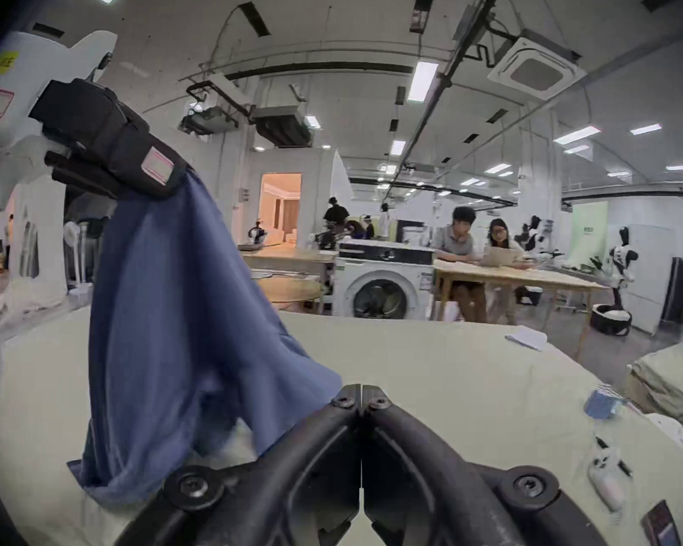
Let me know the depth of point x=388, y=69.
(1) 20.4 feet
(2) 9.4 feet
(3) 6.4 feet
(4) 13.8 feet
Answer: 2
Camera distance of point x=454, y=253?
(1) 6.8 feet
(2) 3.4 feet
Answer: 1
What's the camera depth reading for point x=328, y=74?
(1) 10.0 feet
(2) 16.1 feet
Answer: 2
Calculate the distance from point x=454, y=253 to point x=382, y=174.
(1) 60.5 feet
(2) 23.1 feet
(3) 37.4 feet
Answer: 2
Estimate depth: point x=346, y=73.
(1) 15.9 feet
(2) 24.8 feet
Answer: 1
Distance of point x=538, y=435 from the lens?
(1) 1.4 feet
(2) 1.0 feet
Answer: 2
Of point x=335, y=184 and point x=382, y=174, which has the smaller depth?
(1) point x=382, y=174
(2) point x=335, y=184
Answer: 2
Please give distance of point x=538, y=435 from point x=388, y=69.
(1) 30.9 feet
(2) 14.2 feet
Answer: 2
